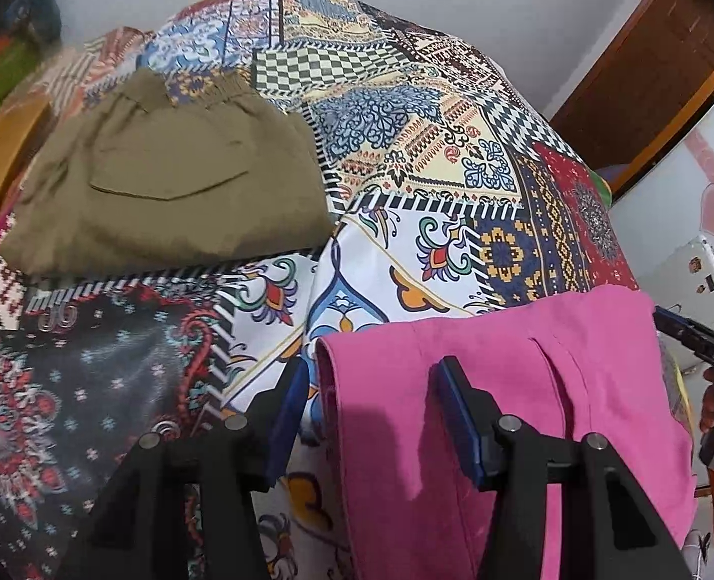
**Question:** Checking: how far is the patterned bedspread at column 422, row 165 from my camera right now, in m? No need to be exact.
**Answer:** 0.20 m

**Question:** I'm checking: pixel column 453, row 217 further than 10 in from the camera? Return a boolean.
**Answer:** false

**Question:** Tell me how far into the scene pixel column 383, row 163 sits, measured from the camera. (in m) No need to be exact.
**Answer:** 0.19 m

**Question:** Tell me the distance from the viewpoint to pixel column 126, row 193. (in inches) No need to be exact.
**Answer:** 6 in

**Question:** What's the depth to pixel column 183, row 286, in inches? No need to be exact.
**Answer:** 6 in

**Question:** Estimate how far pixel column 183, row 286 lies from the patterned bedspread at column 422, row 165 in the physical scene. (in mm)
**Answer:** 177 mm

